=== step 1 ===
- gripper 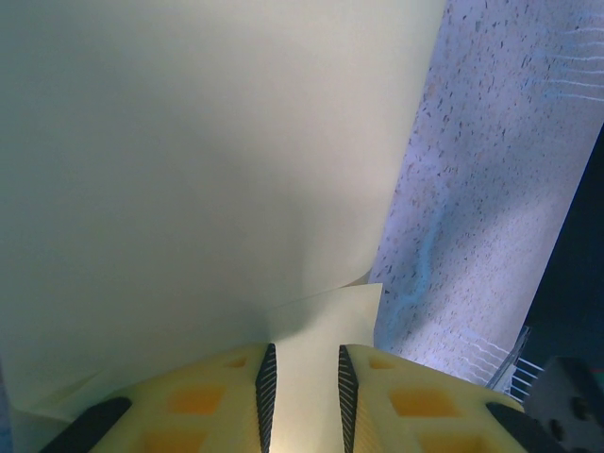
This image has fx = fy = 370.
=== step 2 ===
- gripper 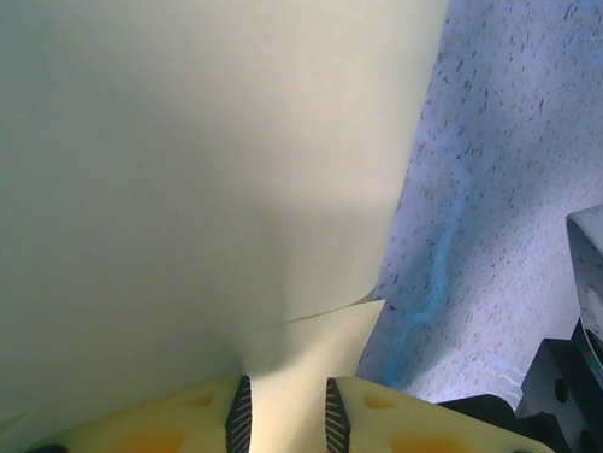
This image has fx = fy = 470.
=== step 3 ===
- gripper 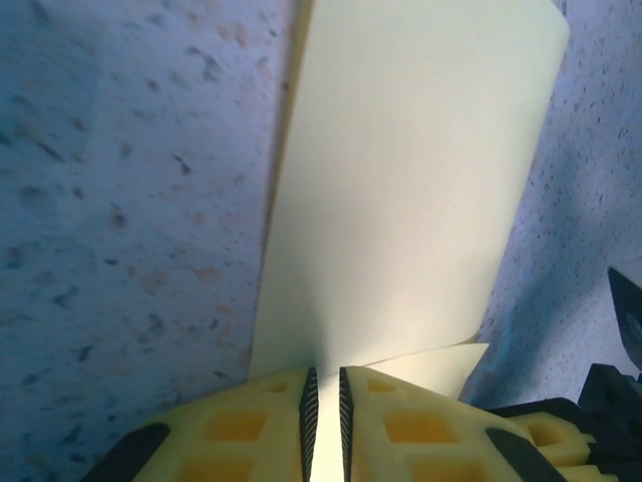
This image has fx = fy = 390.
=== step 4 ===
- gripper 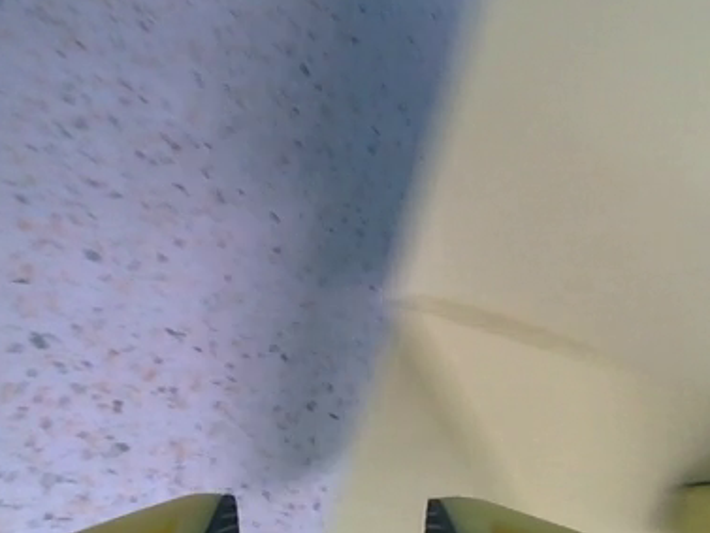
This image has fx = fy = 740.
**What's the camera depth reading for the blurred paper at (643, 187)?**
17.4 centimeters

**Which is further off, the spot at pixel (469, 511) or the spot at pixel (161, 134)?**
the spot at pixel (161, 134)

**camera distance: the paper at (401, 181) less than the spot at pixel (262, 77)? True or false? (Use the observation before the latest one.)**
false

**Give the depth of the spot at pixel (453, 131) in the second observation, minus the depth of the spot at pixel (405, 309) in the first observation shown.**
-2.8 centimeters

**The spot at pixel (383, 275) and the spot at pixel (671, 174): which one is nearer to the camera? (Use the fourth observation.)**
the spot at pixel (671, 174)

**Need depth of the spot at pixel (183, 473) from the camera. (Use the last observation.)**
21.5 centimeters

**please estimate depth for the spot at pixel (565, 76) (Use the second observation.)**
19.4 centimeters

